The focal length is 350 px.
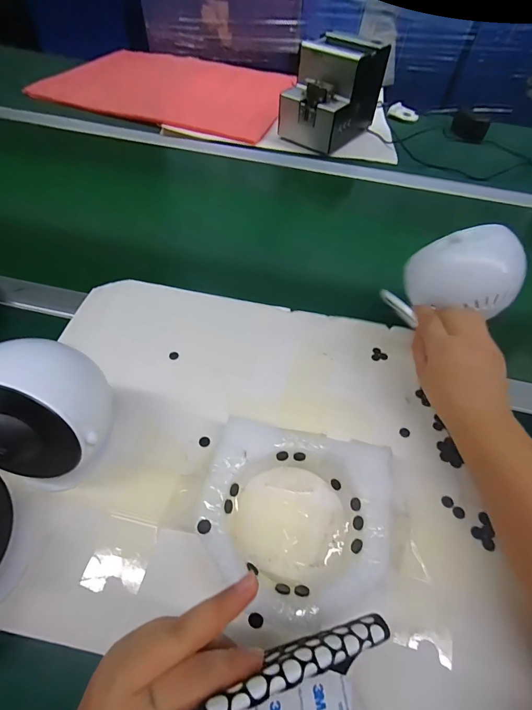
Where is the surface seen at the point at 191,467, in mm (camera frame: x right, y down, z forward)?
(-69, 103, 321)

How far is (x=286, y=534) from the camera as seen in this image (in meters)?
0.292

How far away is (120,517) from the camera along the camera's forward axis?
29.0 centimetres

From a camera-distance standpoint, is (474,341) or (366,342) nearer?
(474,341)

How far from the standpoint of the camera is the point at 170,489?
1.005ft

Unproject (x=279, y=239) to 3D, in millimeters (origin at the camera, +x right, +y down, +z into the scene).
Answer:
(45, -389, 1179)

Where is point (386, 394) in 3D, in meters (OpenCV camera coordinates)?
(0.129, 0.042, 0.375)

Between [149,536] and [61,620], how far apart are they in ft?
0.250

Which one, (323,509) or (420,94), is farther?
(420,94)

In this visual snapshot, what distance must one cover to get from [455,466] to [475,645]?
0.134 metres

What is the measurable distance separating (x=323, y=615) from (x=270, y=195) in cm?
111.2

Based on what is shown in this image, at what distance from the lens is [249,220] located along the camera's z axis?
3.772 ft

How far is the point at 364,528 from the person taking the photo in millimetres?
267

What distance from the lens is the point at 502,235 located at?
0.324m

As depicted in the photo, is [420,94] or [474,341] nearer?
[474,341]

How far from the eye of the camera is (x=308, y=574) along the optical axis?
275 mm

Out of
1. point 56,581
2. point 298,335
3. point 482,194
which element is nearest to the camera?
point 56,581

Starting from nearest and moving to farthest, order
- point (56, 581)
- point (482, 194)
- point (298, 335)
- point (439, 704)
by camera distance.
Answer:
point (439, 704) < point (56, 581) < point (298, 335) < point (482, 194)

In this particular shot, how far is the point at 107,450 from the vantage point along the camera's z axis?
1.036 ft

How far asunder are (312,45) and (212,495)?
2.562 ft

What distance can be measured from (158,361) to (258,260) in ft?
2.909

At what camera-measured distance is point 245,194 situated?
3.645 ft

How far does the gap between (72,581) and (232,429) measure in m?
0.163
